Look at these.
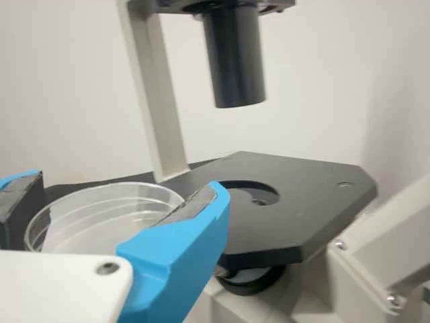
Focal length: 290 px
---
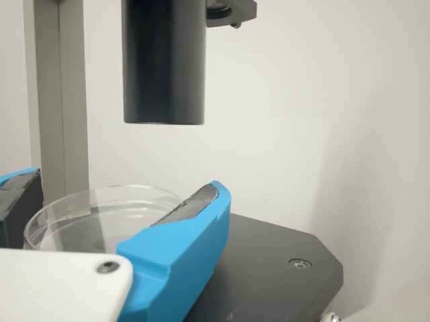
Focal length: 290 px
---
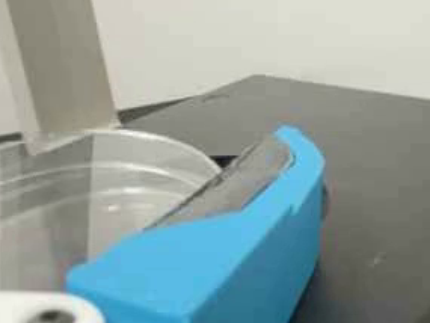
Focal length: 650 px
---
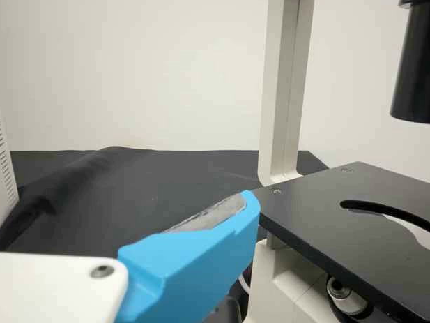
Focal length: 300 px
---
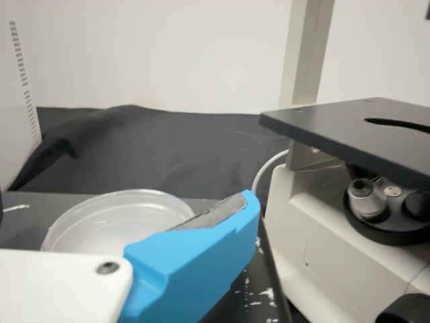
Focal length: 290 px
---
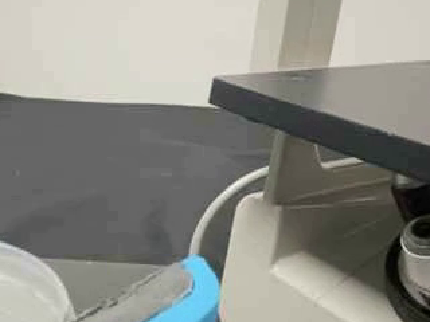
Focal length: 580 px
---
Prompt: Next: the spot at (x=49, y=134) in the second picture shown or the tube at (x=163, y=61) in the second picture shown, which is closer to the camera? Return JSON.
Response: {"answer": "tube at (x=163, y=61) in the second picture shown"}

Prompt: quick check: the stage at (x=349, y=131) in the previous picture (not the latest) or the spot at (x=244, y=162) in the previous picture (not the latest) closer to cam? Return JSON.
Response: {"answer": "stage at (x=349, y=131) in the previous picture (not the latest)"}

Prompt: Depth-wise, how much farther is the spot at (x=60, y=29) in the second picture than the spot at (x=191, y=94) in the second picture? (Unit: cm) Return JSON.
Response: {"answer_cm": 8.8}

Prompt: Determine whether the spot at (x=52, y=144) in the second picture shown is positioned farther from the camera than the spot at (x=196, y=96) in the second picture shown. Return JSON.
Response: {"answer": true}

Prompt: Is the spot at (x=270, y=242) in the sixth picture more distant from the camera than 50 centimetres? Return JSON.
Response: {"answer": false}

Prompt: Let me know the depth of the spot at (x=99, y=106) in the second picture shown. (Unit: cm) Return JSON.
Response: {"answer_cm": 66.1}

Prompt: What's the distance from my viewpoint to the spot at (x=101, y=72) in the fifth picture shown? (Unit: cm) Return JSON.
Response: {"answer_cm": 90.7}

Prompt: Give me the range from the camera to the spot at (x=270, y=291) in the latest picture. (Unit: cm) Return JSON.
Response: {"answer_cm": 29.3}

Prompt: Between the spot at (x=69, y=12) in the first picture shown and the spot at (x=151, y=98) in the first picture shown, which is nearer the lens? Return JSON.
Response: {"answer": "spot at (x=151, y=98) in the first picture shown"}

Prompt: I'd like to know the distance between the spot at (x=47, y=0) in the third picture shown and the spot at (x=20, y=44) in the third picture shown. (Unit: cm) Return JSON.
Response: {"answer_cm": 2.2}

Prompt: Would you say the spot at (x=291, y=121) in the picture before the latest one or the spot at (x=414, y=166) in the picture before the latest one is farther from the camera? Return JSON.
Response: {"answer": "spot at (x=291, y=121) in the picture before the latest one"}

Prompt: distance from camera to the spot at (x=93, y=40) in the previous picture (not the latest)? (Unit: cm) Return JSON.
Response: {"answer_cm": 87.4}

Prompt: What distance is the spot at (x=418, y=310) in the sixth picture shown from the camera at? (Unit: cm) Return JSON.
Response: {"answer_cm": 24.4}

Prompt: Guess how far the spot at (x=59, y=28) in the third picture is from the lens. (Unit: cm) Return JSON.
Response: {"answer_cm": 29.7}

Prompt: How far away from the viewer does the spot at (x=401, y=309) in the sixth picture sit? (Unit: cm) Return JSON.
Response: {"answer_cm": 25.3}

